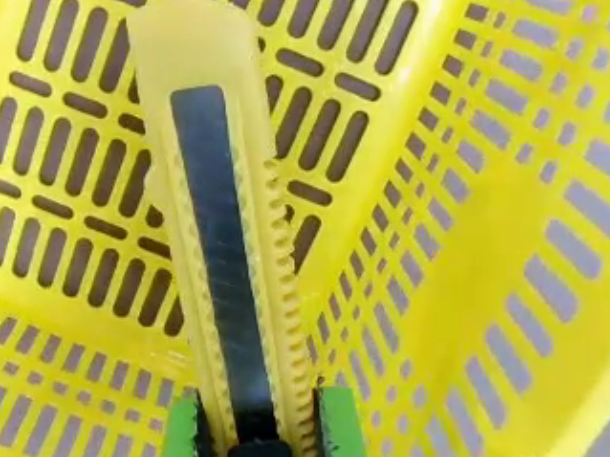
Query: please estimate depth for the knife at <220, 261>
Reply in plain English.
Result: It's 120 millimetres away.
Query: What distance is the surface at <239, 381> from the camera at? Reply in plain English.
Result: That's 130 millimetres.
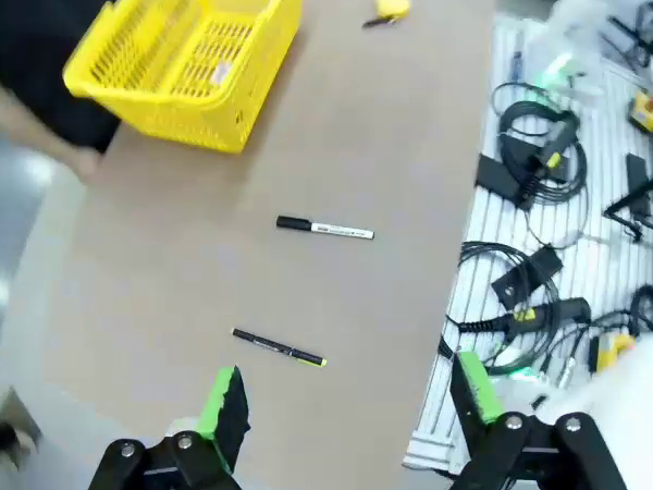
Query: please estimate depth for the surface at <58, 74>
Reply in plain English.
Result: It's 553 millimetres away.
Query: What distance is the marker at <324, 229> from the camera at? Reply in plain English.
Result: That's 546 millimetres.
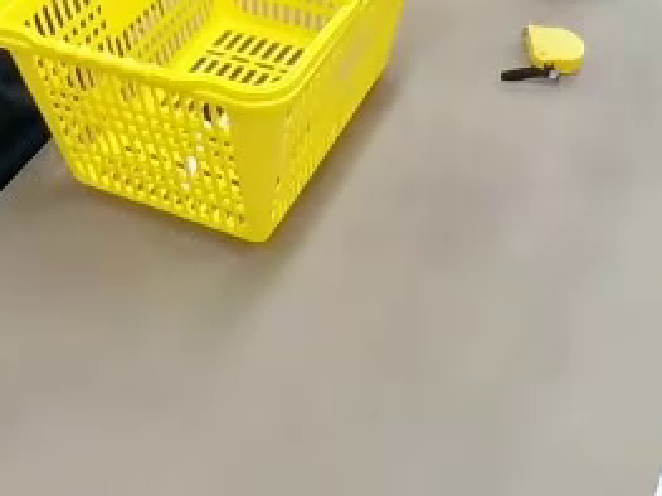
Query: please estimate depth for the basket at <212, 31>
Reply in plain English.
Result: It's 922 millimetres away.
Query: What distance is the surface at <570, 109> from the camera at? Reply in plain English.
Result: That's 877 millimetres.
